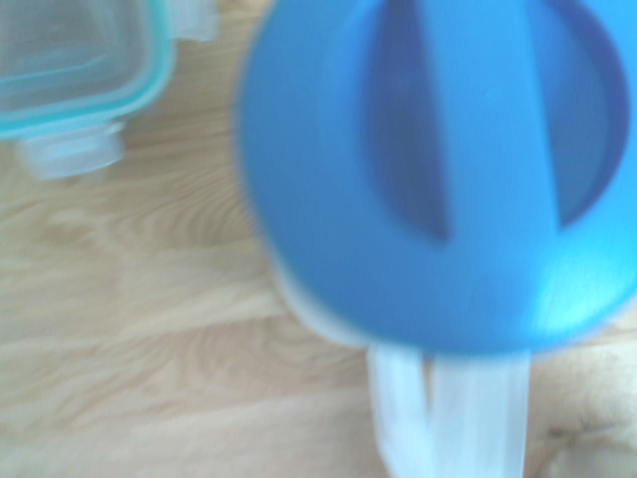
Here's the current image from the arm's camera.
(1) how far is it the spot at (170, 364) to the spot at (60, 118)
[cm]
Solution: 15.9
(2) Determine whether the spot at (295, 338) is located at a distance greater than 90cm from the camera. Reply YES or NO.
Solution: NO
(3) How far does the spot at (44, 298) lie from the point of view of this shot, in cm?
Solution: 37.8
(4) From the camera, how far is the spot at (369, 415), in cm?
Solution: 37.6
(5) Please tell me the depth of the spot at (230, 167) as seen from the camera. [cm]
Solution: 40.2
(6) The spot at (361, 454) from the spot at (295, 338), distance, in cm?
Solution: 8.1
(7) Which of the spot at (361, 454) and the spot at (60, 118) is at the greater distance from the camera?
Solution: spot at (361, 454)
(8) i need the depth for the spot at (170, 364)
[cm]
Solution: 37.5
